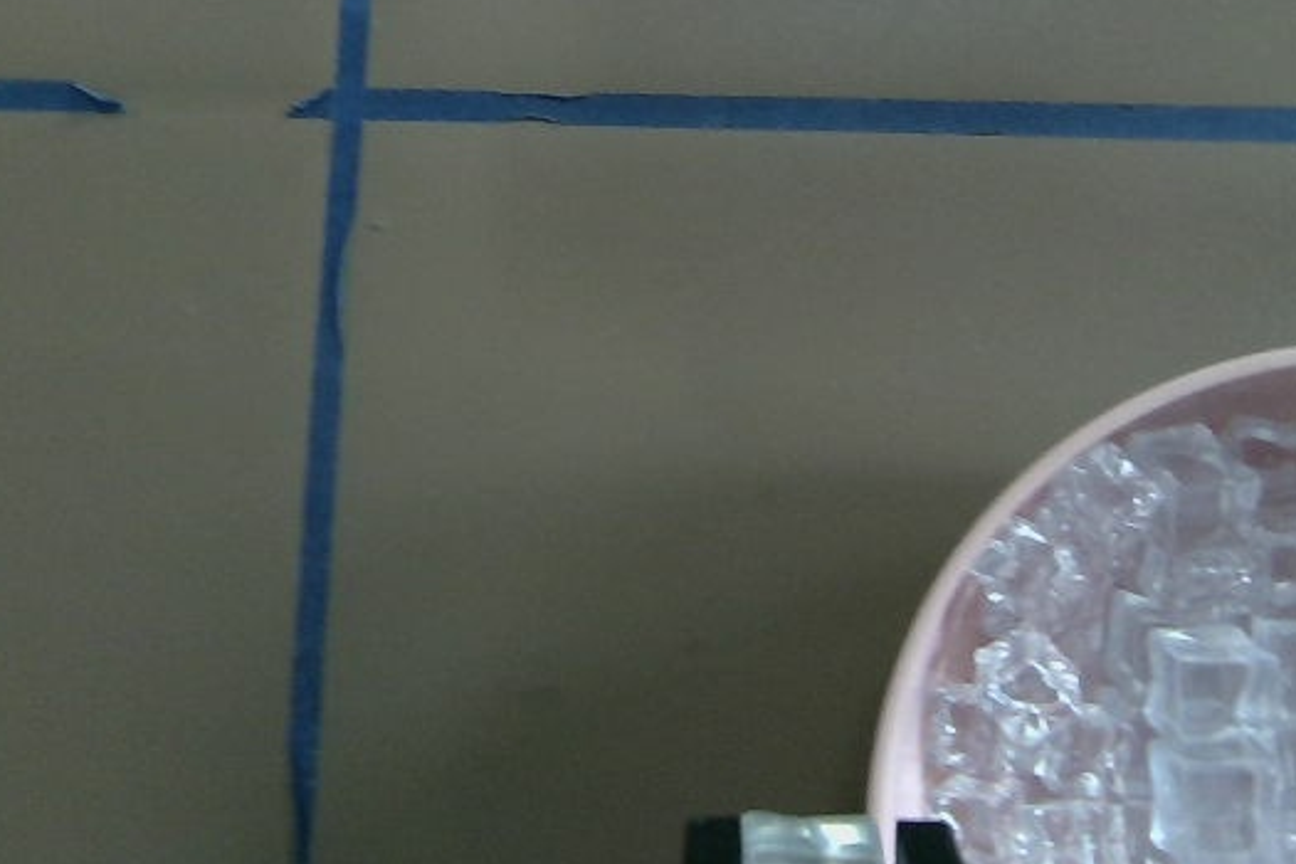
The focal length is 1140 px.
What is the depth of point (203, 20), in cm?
36.0
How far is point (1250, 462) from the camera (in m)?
0.27
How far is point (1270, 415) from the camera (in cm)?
26.8
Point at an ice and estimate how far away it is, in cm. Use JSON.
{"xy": [1215, 682], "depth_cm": 26.3}
